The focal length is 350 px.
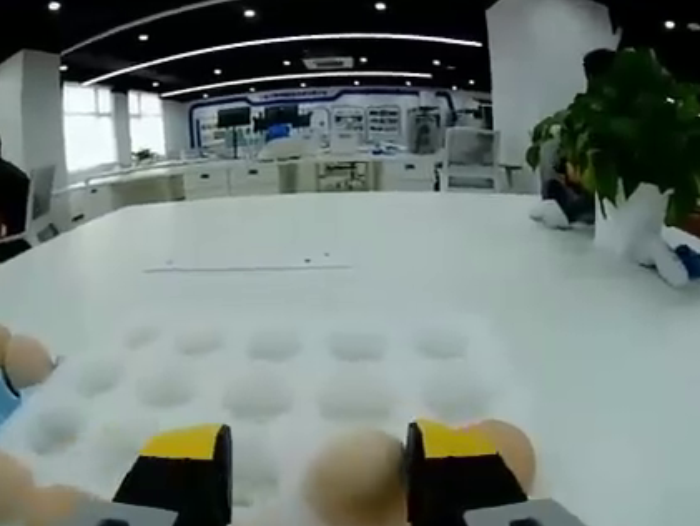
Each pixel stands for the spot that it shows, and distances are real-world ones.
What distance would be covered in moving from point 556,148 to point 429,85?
5.621 m

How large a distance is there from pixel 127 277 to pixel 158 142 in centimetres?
605.7

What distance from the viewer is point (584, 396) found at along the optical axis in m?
0.195

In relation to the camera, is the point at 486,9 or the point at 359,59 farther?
the point at 359,59

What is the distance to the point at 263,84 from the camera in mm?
5275

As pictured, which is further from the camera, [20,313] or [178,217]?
[178,217]

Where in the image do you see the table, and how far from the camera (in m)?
(330,250), 0.501 m

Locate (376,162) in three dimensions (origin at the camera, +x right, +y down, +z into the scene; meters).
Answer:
(0.221, -0.804, 2.732)

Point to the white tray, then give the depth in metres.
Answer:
(280,375), 0.190 metres

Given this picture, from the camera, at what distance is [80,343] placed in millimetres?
254

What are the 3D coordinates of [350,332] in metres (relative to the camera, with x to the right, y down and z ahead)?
(0.000, 0.048, 0.241)

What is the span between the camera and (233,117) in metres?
5.084

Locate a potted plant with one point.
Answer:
(637, 133)

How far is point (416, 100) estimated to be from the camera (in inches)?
214.42

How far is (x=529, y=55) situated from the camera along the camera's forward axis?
2.614 metres

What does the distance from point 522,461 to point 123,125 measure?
22.333 feet

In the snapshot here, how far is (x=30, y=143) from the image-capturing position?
260.5cm

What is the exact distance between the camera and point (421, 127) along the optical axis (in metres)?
3.128

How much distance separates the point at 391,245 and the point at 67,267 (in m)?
0.541
